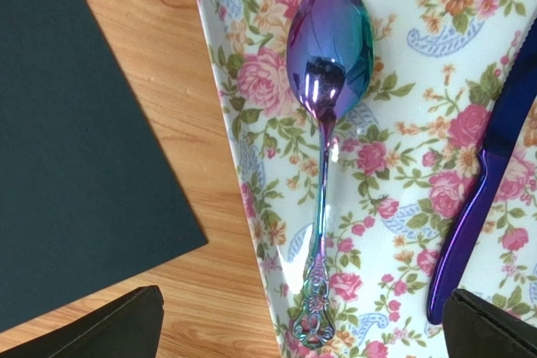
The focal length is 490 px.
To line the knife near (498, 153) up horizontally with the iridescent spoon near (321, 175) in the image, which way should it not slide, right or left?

Right

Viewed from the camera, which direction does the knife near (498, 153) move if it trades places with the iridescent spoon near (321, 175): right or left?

Left

